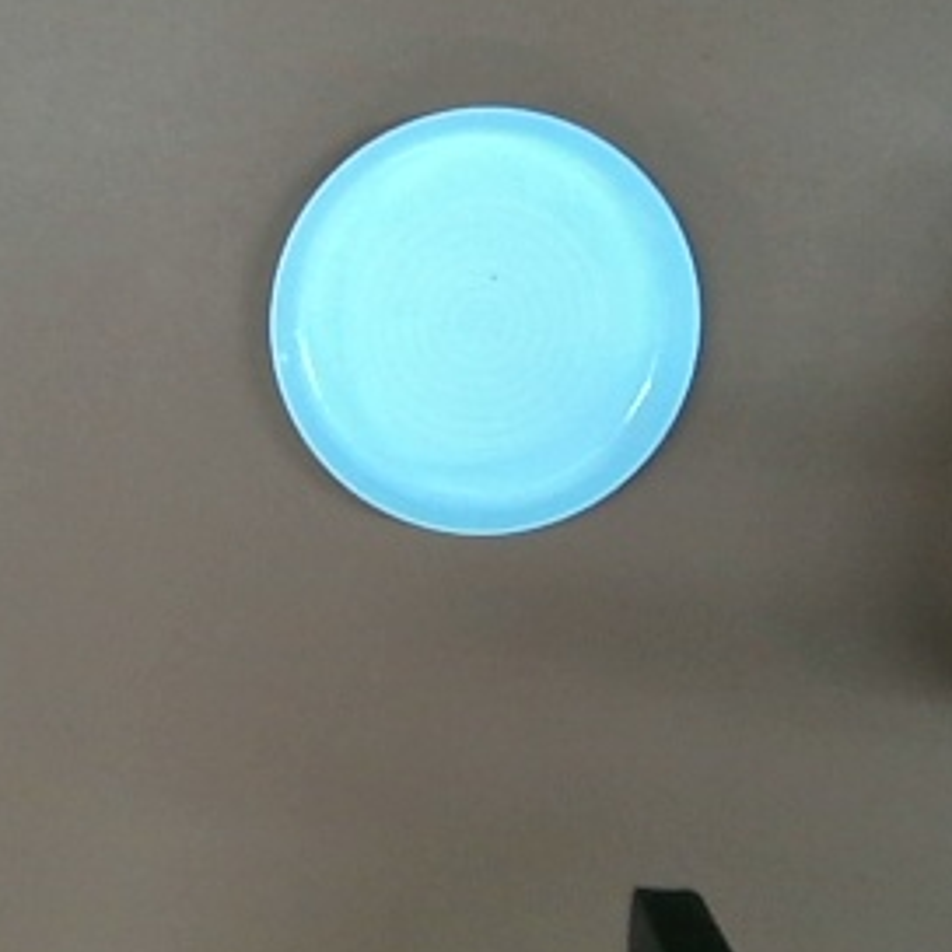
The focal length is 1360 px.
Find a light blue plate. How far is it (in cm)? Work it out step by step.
Pixel: (484, 306)
Edges: (333, 473), (637, 168)
Span in the image = √((637 - 333)² + (473 - 168)²) = 431 px
Physical span ≈ 18.7 cm
Distance from the camera = focal length · physical span / span in the image = 1360 · 18.7 / 431 = 59.0 cm
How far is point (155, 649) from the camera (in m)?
0.641
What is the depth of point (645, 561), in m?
0.624
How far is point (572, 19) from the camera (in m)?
0.584
